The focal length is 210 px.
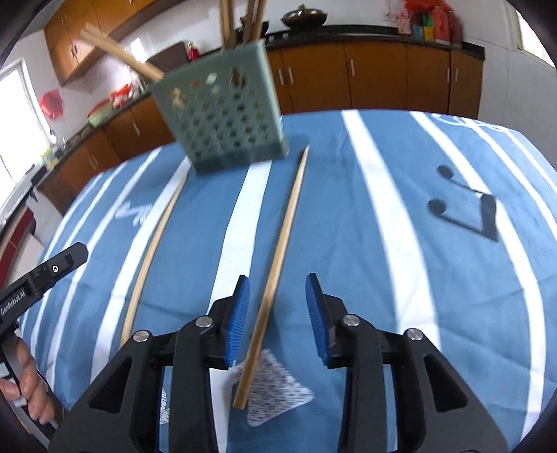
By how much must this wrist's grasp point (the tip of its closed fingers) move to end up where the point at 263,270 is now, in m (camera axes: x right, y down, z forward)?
(-0.012, -0.003, 0.032)

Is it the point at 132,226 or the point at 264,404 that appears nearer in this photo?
the point at 264,404

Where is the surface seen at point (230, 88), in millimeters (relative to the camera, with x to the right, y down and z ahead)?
(-50, -143, 187)

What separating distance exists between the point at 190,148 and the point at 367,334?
0.268m

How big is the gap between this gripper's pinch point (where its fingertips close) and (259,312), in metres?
0.028

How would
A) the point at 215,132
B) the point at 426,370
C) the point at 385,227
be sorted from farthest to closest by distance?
1. the point at 215,132
2. the point at 385,227
3. the point at 426,370

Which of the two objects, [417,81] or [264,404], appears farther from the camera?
[417,81]

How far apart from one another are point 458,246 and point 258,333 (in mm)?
169

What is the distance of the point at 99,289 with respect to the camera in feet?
0.599

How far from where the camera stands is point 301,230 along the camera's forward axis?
7.03 inches

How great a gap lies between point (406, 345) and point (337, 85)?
141.7 cm

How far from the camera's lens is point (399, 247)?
0.146 metres

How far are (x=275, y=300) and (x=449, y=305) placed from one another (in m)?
0.126

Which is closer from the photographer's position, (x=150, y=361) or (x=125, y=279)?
(x=150, y=361)

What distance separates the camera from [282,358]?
0.116 meters

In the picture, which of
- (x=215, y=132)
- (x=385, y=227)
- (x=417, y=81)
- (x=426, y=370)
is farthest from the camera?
(x=417, y=81)

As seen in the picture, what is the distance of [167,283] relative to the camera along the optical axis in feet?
0.560

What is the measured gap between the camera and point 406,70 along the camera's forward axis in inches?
36.16

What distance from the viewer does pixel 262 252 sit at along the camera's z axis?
0.173 meters

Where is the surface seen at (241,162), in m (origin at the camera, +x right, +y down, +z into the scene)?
(-0.047, -0.081, 0.264)

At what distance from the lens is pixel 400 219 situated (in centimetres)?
16.2

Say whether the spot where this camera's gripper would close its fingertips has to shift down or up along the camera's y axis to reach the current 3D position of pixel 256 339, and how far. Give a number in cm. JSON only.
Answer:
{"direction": "down", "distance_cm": 3.8}

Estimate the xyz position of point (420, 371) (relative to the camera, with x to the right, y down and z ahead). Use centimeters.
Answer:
(4.6, 4.7, 4.6)

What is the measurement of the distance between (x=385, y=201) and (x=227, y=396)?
0.654 feet

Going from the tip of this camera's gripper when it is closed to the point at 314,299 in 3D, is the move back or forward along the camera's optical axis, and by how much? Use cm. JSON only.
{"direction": "back", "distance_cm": 3.2}

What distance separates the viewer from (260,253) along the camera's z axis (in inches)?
6.76

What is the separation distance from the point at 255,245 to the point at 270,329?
7.3 cm
